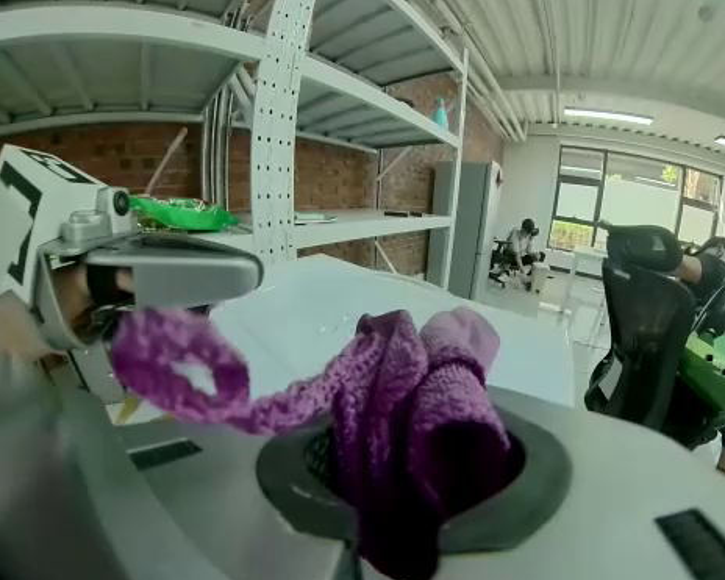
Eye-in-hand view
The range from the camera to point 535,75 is 165.4 centimeters.
